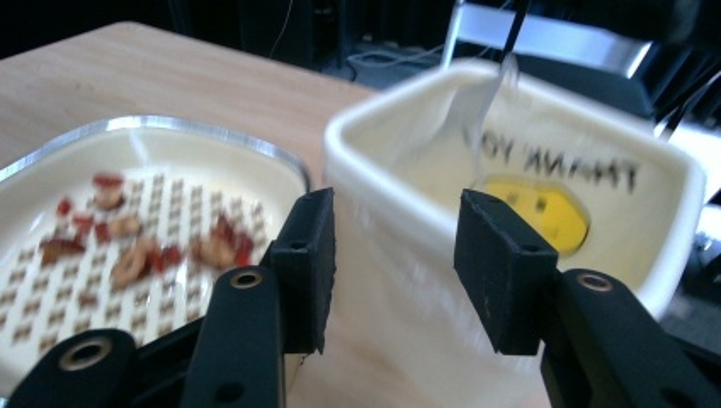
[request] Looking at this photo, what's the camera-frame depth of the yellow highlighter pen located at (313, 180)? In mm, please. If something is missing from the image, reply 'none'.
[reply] none
